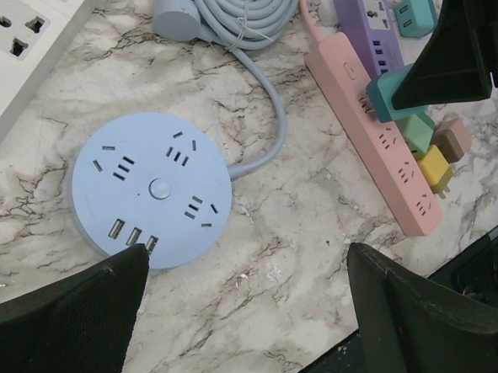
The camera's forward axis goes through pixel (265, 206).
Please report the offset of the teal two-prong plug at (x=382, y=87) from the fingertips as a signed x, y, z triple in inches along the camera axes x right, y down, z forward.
[4.4, -4.9, 7.0]
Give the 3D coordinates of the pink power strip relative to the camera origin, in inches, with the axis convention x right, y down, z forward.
[2.5, -5.5, 13.7]
